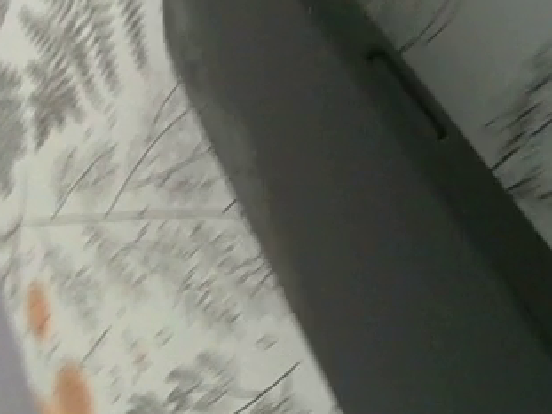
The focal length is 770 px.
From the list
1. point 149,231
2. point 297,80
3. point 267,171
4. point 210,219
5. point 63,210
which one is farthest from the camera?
point 63,210

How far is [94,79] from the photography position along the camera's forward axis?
0.807 feet

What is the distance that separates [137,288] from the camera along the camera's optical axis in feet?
0.794

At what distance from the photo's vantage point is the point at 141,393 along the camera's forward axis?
24.9 cm

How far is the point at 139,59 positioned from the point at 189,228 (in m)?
0.053

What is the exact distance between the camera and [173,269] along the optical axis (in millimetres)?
226

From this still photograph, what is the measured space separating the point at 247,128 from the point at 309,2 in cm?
5.1

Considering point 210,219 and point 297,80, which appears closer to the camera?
point 297,80

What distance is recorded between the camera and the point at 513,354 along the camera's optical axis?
0.088 meters

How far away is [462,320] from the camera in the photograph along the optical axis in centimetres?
9.7

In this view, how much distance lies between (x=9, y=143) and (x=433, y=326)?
23.9 centimetres

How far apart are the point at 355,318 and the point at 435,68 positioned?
51 millimetres

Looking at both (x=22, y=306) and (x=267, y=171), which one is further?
(x=22, y=306)

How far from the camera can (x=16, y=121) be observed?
0.294m

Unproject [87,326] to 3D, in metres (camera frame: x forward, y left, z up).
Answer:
(0.269, 0.066, -0.041)

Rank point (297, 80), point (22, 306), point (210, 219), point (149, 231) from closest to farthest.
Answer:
point (297, 80) → point (210, 219) → point (149, 231) → point (22, 306)

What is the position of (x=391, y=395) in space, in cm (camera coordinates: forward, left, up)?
(13.2, -1.8, -3.0)

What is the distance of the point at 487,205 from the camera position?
90mm

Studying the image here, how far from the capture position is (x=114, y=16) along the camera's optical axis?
233 mm

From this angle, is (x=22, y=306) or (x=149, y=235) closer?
(x=149, y=235)

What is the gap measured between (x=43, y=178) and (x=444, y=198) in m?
0.221

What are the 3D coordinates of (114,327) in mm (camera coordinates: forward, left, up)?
(257, 54, -40)

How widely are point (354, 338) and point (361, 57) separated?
0.057 metres
